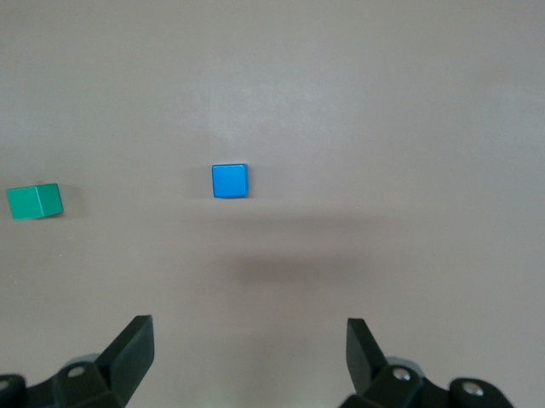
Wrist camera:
Q1. Hey, is the blue block seen at (230, 178) within 0.5 meters of your fingertips right now?
A1. yes

